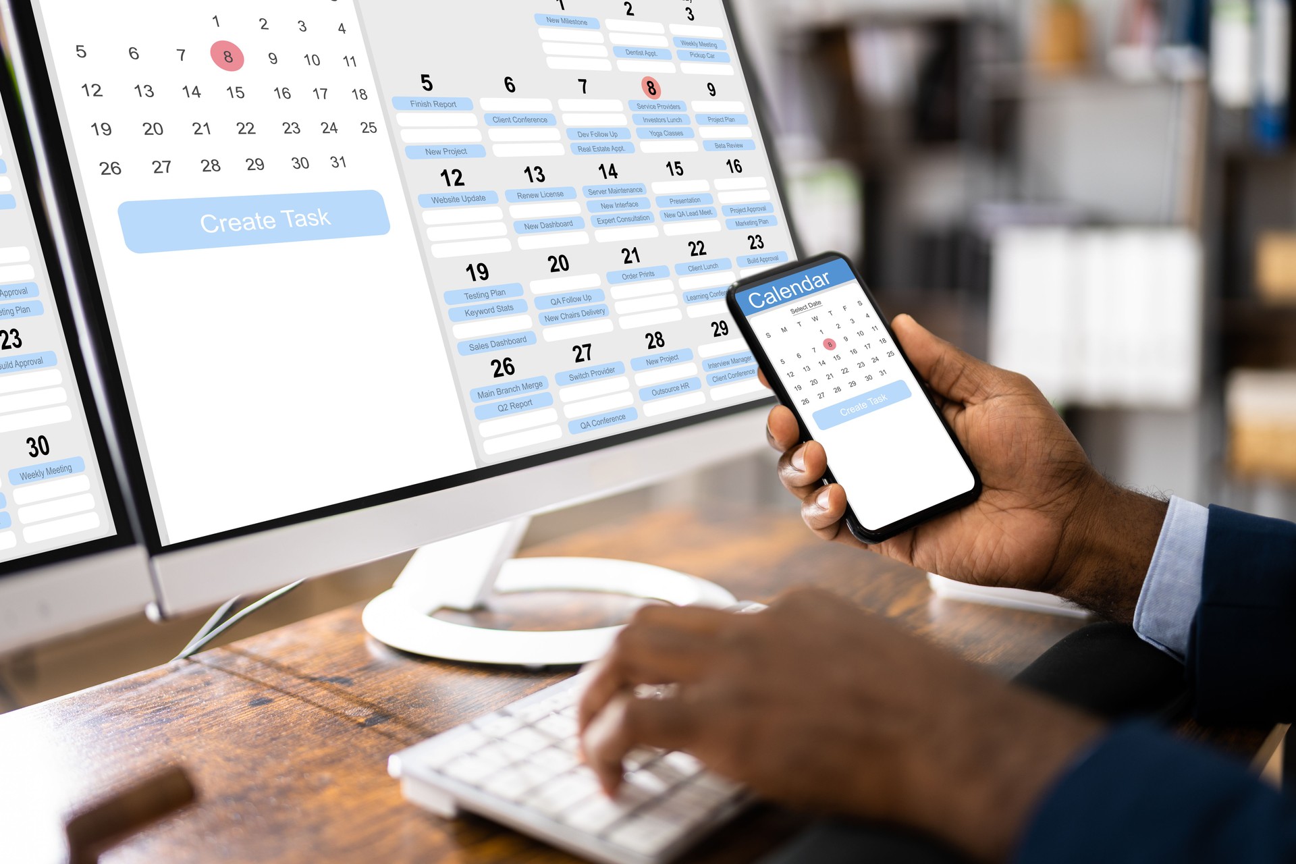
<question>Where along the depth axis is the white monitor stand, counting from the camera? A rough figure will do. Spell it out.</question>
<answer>ninety-two centimetres</answer>
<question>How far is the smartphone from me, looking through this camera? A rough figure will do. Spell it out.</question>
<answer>eighty centimetres</answer>
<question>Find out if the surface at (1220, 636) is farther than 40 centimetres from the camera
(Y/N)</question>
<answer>Y</answer>
